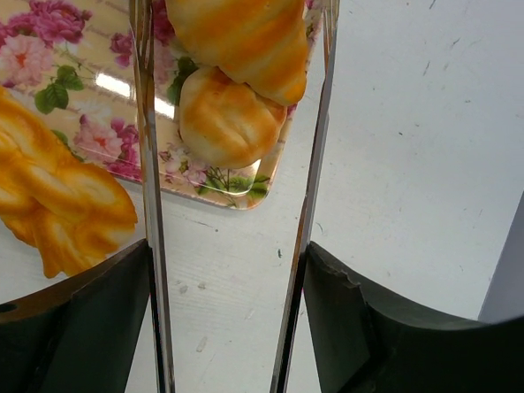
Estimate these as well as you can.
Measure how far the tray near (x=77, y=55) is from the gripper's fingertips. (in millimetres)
184 mm

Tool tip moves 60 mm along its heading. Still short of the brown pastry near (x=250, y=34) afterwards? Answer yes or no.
Yes

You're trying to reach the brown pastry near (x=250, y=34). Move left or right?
Right

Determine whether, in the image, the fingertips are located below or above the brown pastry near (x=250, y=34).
Below

